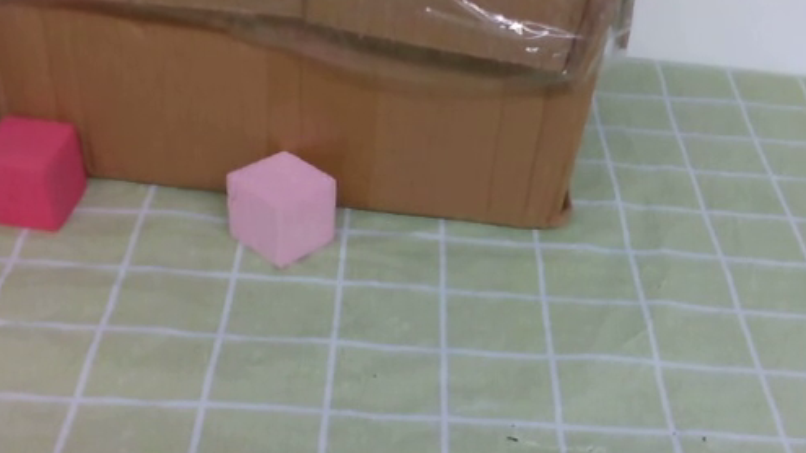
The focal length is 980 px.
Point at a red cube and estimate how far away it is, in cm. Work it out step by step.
Position in the image: (26, 167)
Opposite edges: (21, 226), (33, 120)
Apparent span = sqrt((33 - 21)**2 + (226 - 120)**2) = 107 px
Actual span ~ 5.0 cm
Depth = focal length * actual span / apparent span = 980 * 5.0 / 107 = 45.8 cm
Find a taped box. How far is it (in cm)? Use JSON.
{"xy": [403, 30], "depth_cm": 44.3}
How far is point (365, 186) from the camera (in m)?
0.514
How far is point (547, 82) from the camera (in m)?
0.475
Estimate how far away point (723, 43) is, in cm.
71.7
